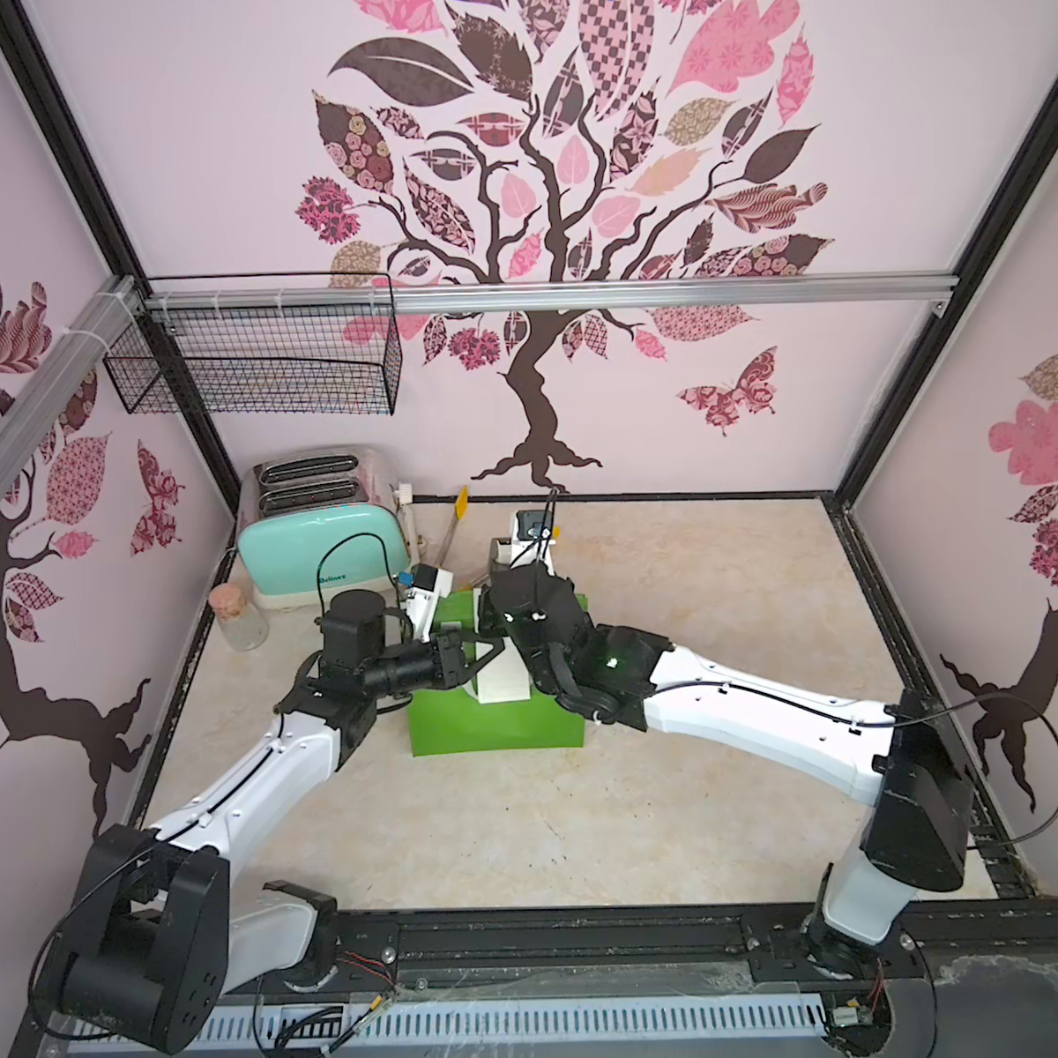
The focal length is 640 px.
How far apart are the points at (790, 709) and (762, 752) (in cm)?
4.3
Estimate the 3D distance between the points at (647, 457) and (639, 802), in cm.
64.7
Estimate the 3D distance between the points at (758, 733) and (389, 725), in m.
0.595
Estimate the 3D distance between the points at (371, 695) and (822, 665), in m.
0.723
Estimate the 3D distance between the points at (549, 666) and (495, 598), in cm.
7.6
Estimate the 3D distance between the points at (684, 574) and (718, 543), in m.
0.104
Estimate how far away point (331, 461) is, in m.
1.037
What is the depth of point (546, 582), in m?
0.559
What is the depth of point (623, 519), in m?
1.214
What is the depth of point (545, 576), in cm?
56.4
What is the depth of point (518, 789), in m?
0.883
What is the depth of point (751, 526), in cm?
119.6
